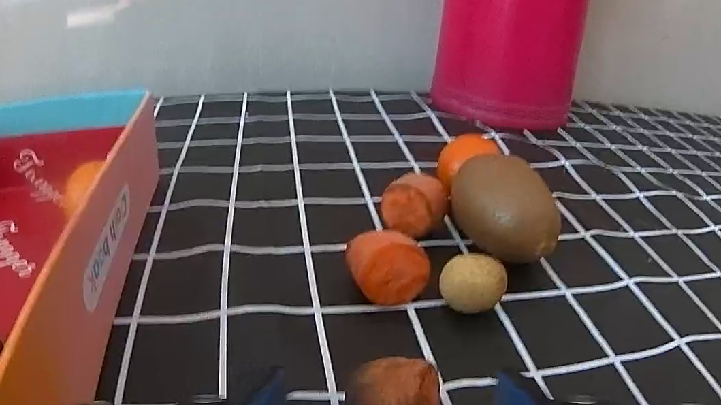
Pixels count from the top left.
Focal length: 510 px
(1) If a printed copy of the photo were rotated by 180 degrees twice, where would the kiwi be, right or left?
Solution: right
(2) Which of the image's two halves, left or right, should you print if you want the kiwi in the print?
Solution: right
